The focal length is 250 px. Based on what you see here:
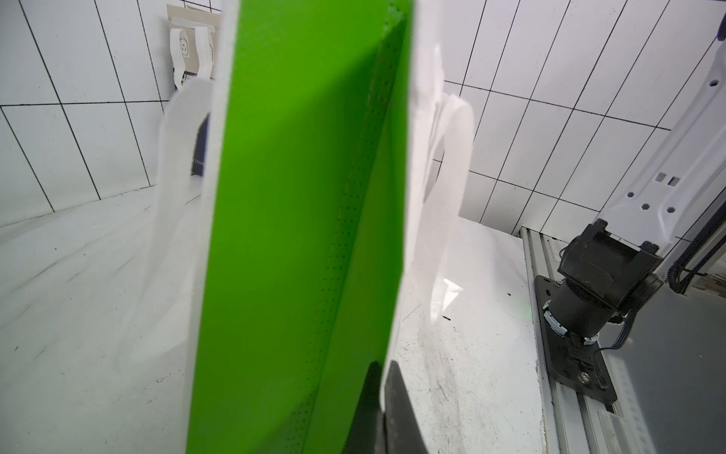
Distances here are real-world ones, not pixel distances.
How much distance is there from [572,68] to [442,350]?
52.8cm

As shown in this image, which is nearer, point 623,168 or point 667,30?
point 667,30

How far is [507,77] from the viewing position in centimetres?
51.0

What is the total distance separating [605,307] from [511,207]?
32.7cm

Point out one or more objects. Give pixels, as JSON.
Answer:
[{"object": "folded green gusset", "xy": [298, 197]}]

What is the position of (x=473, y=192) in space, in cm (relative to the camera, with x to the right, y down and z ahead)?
(23.8, -8.3, 62.1)

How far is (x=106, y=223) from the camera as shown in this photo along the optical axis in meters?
0.39

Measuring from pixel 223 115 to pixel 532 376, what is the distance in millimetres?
374

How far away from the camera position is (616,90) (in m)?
0.46

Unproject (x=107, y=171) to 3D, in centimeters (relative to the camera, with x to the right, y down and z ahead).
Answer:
(-48.8, -9.7, 46.1)

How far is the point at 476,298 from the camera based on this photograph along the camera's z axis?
0.39 m

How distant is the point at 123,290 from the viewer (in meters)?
0.30

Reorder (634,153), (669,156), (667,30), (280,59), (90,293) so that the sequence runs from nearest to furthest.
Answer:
(280,59)
(669,156)
(90,293)
(667,30)
(634,153)

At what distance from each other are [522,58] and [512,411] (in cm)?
55.4

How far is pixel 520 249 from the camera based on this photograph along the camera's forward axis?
0.53 meters

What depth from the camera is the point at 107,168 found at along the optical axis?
0.46 metres

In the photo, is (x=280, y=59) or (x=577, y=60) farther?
(x=577, y=60)

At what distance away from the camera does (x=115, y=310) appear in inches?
10.85
